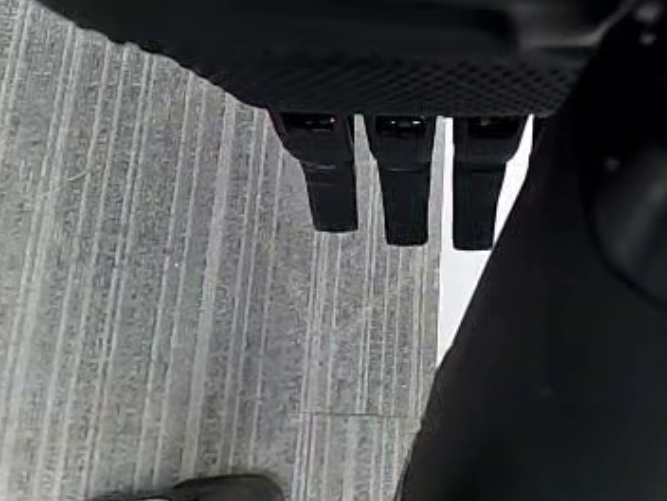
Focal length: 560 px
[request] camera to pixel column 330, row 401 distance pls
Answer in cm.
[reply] 65.7 cm
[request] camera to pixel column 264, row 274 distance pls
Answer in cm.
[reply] 66.6 cm
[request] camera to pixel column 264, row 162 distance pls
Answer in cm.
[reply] 69.4 cm
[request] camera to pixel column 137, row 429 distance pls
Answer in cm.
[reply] 59.7 cm
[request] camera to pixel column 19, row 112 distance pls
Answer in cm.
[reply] 63.2 cm
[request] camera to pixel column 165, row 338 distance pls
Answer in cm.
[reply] 62.3 cm
